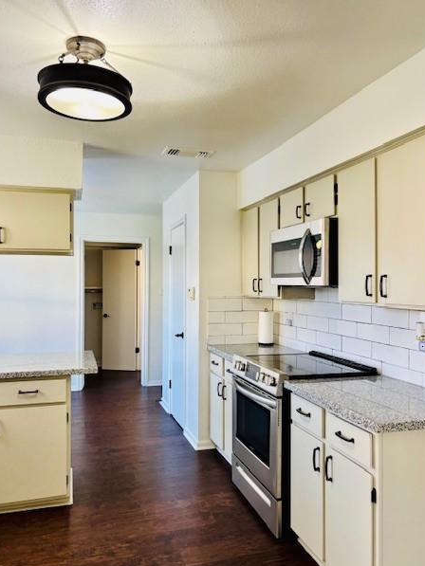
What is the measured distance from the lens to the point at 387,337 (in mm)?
2601

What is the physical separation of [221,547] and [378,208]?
2022 mm

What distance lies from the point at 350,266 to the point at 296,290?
94 cm

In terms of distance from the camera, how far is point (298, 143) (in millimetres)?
3070

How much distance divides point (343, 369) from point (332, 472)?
0.80 meters

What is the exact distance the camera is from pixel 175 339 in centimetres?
489

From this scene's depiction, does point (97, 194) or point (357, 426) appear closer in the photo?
point (357, 426)

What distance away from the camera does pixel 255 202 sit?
3.76 meters

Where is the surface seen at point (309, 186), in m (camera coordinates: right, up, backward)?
(0.65, 0.65, -2.99)

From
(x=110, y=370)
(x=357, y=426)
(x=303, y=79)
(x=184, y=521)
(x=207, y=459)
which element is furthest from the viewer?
(x=110, y=370)

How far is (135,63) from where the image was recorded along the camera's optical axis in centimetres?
212

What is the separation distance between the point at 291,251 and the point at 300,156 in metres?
0.64

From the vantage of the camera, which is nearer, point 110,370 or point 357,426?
point 357,426

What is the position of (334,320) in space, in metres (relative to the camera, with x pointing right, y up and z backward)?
(0.86, -0.27, -3.15)

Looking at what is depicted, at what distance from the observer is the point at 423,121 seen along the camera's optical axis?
1.97 metres

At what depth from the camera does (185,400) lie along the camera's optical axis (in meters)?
4.40

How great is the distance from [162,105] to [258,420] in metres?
1.99

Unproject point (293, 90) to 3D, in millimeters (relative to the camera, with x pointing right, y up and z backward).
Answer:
(433, 1028, -2400)

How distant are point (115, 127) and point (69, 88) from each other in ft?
3.58

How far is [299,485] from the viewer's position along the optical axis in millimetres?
2365

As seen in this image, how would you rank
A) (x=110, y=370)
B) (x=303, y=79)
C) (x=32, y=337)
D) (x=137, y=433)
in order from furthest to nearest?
(x=110, y=370), (x=32, y=337), (x=137, y=433), (x=303, y=79)

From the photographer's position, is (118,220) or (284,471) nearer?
(284,471)

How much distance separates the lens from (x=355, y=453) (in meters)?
1.90
